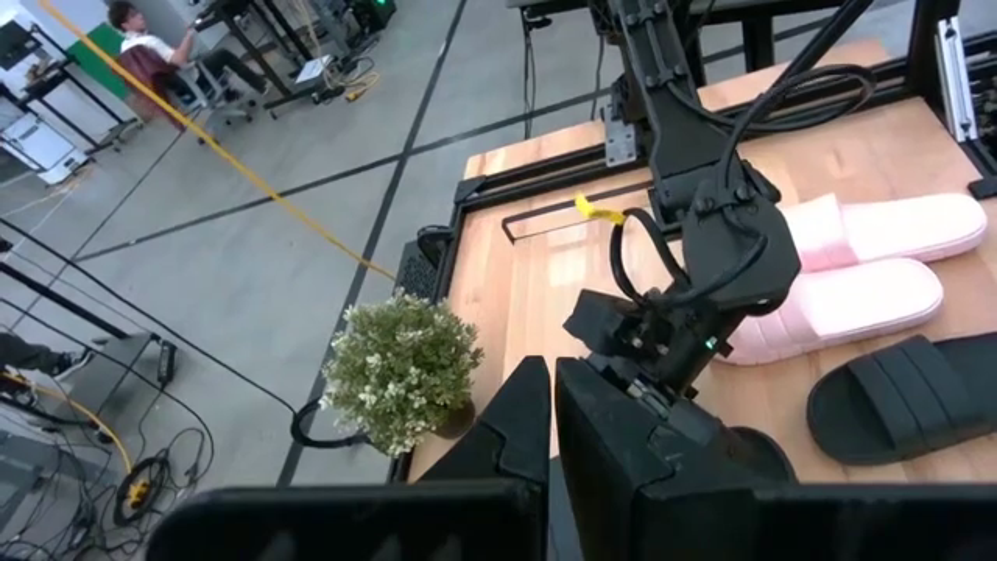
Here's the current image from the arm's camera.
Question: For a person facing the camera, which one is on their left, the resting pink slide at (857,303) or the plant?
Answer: The resting pink slide

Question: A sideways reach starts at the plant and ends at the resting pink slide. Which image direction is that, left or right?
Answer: Right

